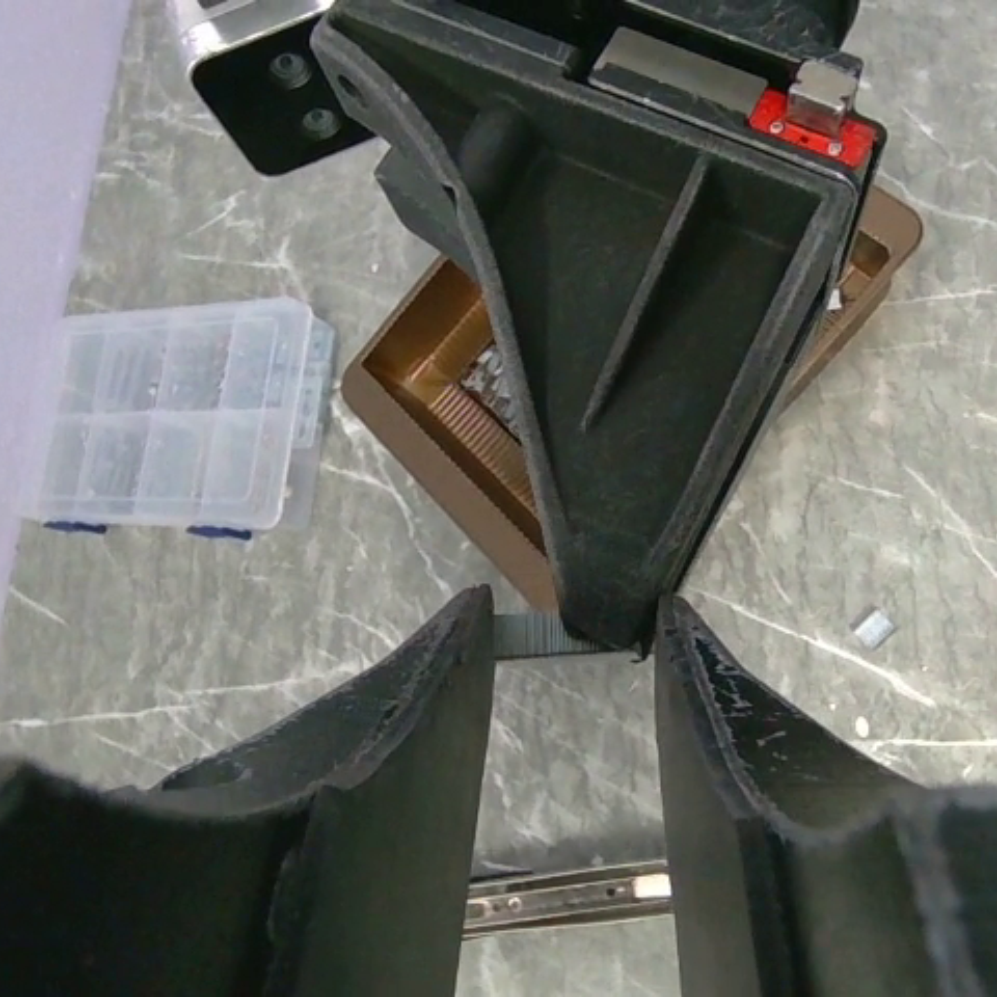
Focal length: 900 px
sideways offset the brown tray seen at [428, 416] vs gripper
Answer: left by 9.8 cm
How far must you still advance to be level with the brown tray?
Answer: 26.8 cm
